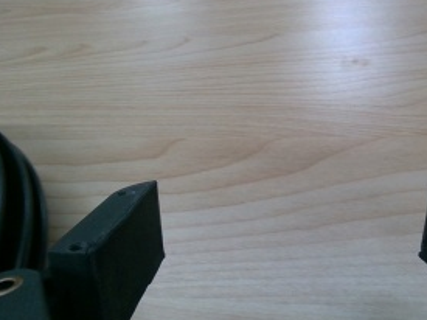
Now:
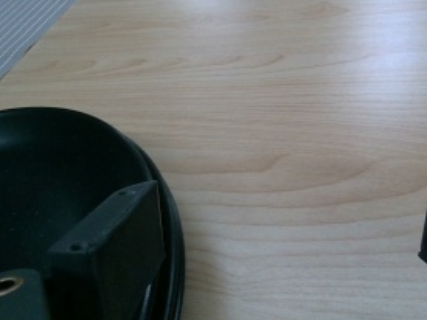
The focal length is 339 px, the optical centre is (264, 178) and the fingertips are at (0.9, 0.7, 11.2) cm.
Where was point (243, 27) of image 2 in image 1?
[151, 10]
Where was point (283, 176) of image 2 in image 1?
[176, 161]
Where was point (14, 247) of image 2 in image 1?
out of view
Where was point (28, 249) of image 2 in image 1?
out of view
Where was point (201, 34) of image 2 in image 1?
[107, 20]
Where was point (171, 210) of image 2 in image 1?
[42, 204]
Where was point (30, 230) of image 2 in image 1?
out of view
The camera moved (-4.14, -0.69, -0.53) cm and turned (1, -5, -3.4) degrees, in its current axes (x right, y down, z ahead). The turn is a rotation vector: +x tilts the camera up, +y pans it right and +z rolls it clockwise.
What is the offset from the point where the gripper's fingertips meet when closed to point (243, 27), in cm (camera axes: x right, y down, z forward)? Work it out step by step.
Match in image 1: (151, 10)
Lens distortion: small
Corrected for the turn = (151, 10) rotated by (-1, 5, 3.4) degrees = (193, 16)
Shift in x = 193 - 243 = -50 px
Pixels from centre = 193 - 264 = -71 px
Depth = (focal length · move right - pixels from centre · move ahead) / shift = (339 · (-4.14) - (-71) · (-0.53)) / (-50) = (-1403.46 - 37.63) / (-50) = -1441.09 / (-50) = 28.8 cm
Right of the camera = (x - centre x) · depth / focal length = (243 - 264) · 28.8 / 339 = -1.8 cm
Down from the camera = (y - centre y) · depth / focal length = (27 - 178) · 28.8 / 339 = -12.8 cm
From the fingertips = (right, down, depth) - fingertips = (-1.8, -12.8, 28.8) - (0.9, 0.7, 11.2) = (-2.7, -13.5, 17.6) cm
Between the fingers? no
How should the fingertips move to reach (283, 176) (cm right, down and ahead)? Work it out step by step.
Match in image 1: (176, 161)
Lens distortion: small
Corrected for the turn = (176, 161) rotated by (-1, 5, 3.4) degrees = (208, 163)
Shift in x = 208 - 283 = -75 px
Pixels from centre = 208 - 264 = -56 px
Depth = (focal length · move right - pixels from centre · move ahead) / shift = (339 · (-4.14) - (-56) · (-0.53)) / (-75) = (-1403.46 - 29.68) / (-75) = -1433.14 / (-75) = 19.1 cm
Right of the camera = (x - centre x) · depth / focal length = (283 - 264) · 19.1 / 339 = 1.1 cm
Down from the camera = (y - centre y) · depth / focal length = (176 - 178) · 19.1 / 339 = -0.1 cm
From the fingertips = (right, down, depth) - fingertips = (1.1, -0.1, 19.1) - (0.9, 0.7, 11.2) = (0.2, -0.8, 7.9) cm
Between the fingers? no
